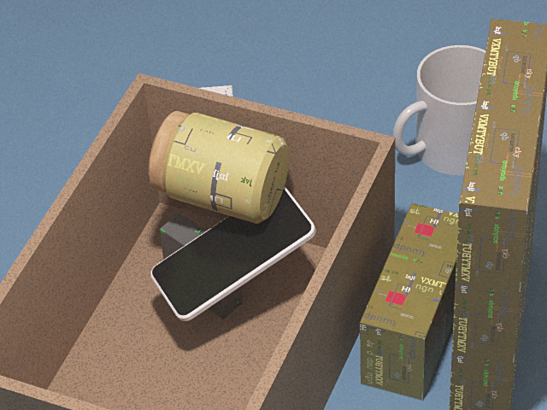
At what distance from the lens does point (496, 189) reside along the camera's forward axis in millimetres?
1413

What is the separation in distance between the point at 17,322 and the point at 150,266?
229mm

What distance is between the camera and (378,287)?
5.286 ft

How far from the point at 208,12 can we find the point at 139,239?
1.153 feet

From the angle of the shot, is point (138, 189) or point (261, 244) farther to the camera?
point (138, 189)

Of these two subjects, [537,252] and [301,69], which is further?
[301,69]

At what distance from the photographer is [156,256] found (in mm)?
1766

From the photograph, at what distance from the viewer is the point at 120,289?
1738 millimetres

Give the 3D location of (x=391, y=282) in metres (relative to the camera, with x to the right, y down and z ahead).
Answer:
(0.107, 0.070, 1.615)

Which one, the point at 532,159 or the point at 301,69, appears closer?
the point at 532,159

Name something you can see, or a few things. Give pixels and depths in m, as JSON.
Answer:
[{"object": "mug", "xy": [442, 117], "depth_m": 1.774}, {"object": "phone", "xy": [229, 257], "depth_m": 1.643}]

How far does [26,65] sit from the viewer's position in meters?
1.97

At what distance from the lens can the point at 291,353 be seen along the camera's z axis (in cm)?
147.7

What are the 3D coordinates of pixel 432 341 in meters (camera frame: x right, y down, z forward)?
(0.144, 0.123, 1.611)

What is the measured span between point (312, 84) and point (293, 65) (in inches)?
1.50

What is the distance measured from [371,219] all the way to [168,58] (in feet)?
1.44

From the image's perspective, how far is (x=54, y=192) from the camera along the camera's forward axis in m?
1.84

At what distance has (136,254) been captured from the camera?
176.9 centimetres
